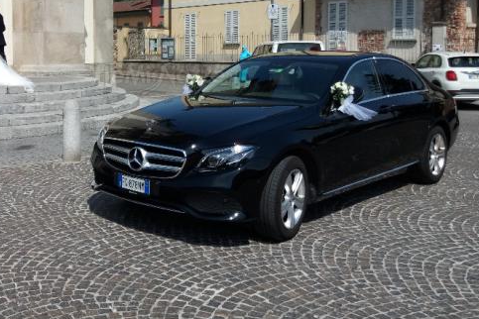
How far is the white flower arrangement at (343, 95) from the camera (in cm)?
562.1
